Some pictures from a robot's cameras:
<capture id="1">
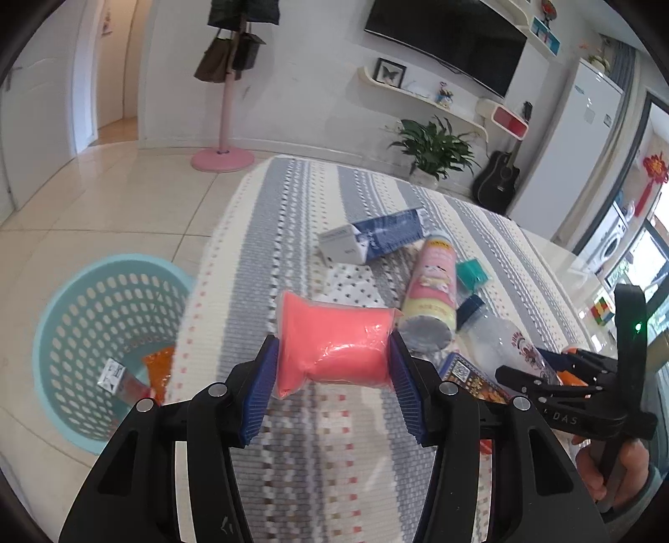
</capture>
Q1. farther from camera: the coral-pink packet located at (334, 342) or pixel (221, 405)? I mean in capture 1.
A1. the coral-pink packet located at (334, 342)

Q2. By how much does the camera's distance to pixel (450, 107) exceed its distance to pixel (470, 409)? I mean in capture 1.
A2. 49.1 inches

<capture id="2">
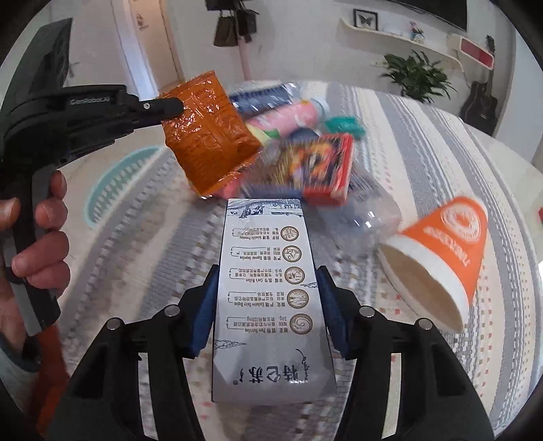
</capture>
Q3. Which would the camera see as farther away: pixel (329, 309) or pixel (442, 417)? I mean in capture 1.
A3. pixel (329, 309)

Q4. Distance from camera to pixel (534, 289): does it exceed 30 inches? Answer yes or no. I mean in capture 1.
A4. no

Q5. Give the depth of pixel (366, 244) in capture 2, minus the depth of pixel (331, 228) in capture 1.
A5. -6.7 inches

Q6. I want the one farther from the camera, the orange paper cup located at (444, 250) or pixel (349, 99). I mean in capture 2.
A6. pixel (349, 99)

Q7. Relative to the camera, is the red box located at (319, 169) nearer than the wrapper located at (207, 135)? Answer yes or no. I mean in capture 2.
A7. yes

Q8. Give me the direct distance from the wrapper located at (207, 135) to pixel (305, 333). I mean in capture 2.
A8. 6.7 inches

